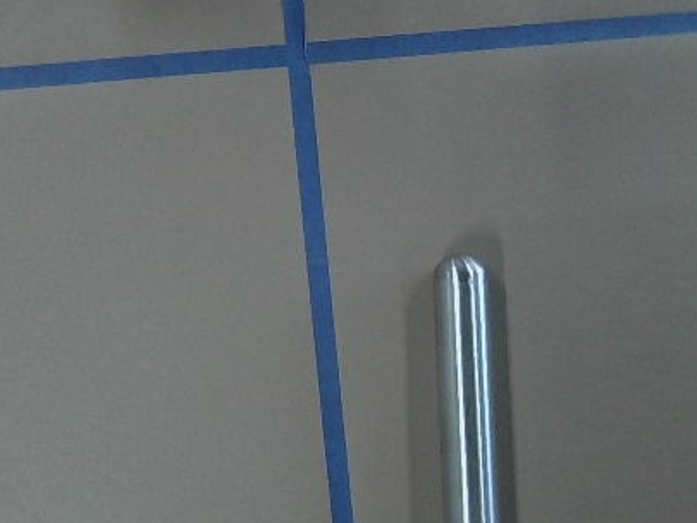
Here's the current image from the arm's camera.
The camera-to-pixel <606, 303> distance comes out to 0.37 m.
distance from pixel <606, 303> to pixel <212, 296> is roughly 0.18 m
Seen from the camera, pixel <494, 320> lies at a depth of 0.37 m.
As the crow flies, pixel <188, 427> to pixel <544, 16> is 0.25 m.
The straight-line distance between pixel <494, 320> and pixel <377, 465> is 0.09 m.
